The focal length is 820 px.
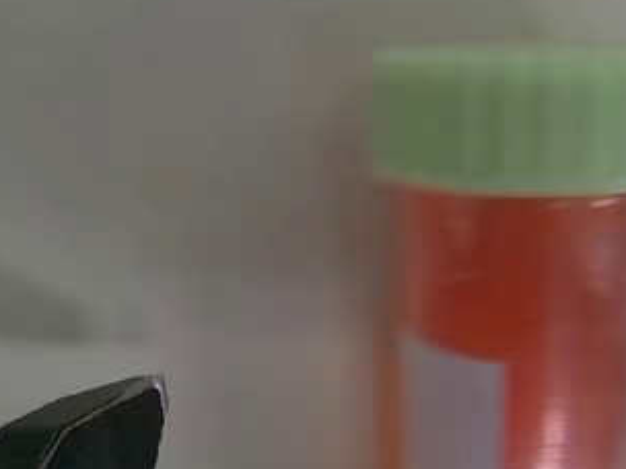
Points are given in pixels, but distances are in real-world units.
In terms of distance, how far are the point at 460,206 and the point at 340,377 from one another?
0.036m

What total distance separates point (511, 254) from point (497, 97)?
0.017 meters

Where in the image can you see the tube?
[522,435]

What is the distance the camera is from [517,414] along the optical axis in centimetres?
9.0

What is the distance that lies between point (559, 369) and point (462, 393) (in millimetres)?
11

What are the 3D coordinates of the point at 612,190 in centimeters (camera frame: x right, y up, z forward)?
(3.3, 0.5, 8.8)

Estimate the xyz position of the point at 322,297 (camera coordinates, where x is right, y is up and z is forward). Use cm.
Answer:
(0.1, -0.9, 11.2)

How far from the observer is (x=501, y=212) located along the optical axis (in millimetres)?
89

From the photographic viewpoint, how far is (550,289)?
8.8 centimetres

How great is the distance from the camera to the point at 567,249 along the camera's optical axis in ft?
0.292

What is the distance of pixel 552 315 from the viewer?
0.089 metres

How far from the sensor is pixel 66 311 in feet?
0.391

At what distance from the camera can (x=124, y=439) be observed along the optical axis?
8.7 centimetres

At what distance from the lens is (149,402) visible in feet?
0.312

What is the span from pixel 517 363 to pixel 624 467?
0.031 m
